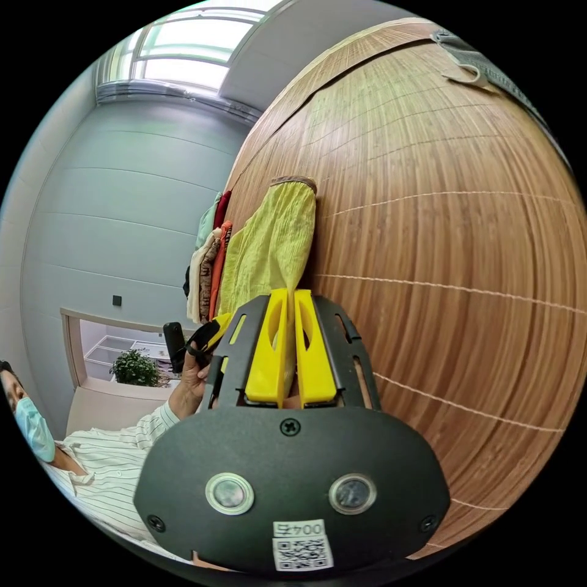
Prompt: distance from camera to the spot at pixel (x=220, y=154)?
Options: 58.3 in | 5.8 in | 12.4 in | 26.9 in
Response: 58.3 in

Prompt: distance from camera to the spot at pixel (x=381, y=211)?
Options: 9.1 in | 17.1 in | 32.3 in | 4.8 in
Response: 4.8 in

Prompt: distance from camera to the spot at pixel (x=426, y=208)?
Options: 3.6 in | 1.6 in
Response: 3.6 in

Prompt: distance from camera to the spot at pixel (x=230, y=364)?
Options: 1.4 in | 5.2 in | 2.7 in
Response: 2.7 in

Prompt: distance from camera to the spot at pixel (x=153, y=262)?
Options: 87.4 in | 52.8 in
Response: 52.8 in

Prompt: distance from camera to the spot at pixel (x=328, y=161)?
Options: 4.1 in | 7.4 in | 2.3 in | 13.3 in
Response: 7.4 in

